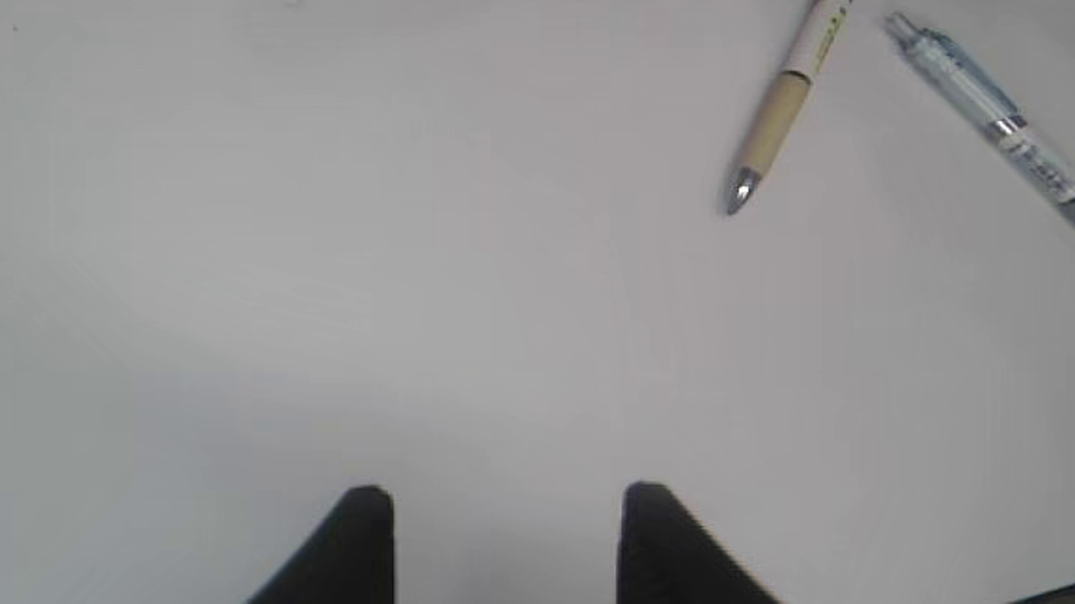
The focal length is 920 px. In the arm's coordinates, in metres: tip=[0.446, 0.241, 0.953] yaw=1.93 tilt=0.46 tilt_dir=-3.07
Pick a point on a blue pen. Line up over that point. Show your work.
Blue pen: pixel (999, 122)
Spot straight below the gripper: (420, 445)
Offset right in the image ≈ 0.213 m
Offset up in the image ≈ 0.119 m
Image right, in the arm's axes = (cos(yaw), sin(yaw)) = (cos(1.93), sin(1.93)) = (-0.352, 0.936)
Image up, in the arm's axes = (-sin(yaw), cos(yaw)) = (-0.936, -0.352)
Move = offset right × image right + offset up × image up = 0.213 × (-0.352, 0.936) + 0.119 × (-0.936, -0.352) = (-0.186, 0.157) m
New position = tip + move = (0.446, 0.241) + (-0.186, 0.157) = (0.260, 0.398) m
Length of the move = √((-0.186)² + 0.157²) = 0.243 m
Lined up already (within 0.02 m)? 0.243 ≥ 0.02, so no
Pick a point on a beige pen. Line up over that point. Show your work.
Beige pen: pixel (810, 54)
Spot straight below the gripper: (420, 445)
Offset right in the image ≈ 0.137 m
Offset up in the image ≈ 0.139 m
Image right, in the arm's axes = (cos(yaw), sin(yaw)) = (cos(1.93), sin(1.93)) = (-0.352, 0.936)
Image up, in the arm's axes = (-sin(yaw), cos(yaw)) = (-0.936, -0.352)
Move = offset right × image right + offset up × image up = 0.137 × (-0.352, 0.936) + 0.139 × (-0.936, -0.352) = (-0.178, 0.079) m
New position = tip + move = (0.446, 0.241) + (-0.178, 0.079) = (0.268, 0.320) m
Length of the move = √((-0.178)² + 0.079²) = 0.195 m
Lined up already (within 0.02 m)? 0.195 ≥ 0.02, so no
